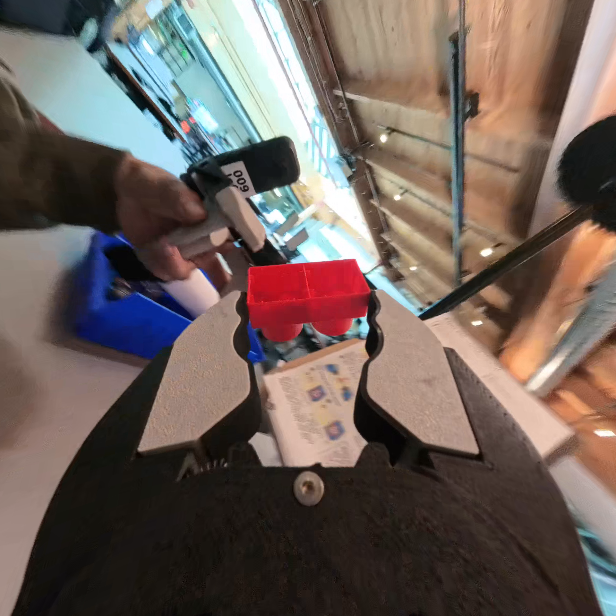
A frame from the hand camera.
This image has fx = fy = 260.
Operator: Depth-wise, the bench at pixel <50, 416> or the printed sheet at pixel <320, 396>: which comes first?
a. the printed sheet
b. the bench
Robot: b
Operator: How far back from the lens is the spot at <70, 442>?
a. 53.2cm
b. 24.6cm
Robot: b
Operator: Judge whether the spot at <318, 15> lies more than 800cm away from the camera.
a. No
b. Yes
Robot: a
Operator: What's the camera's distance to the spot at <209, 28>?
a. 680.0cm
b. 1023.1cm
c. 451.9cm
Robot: c
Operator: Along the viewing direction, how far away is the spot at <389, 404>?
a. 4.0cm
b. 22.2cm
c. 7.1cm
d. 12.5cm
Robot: c
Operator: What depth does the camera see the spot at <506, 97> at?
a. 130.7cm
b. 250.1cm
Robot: b
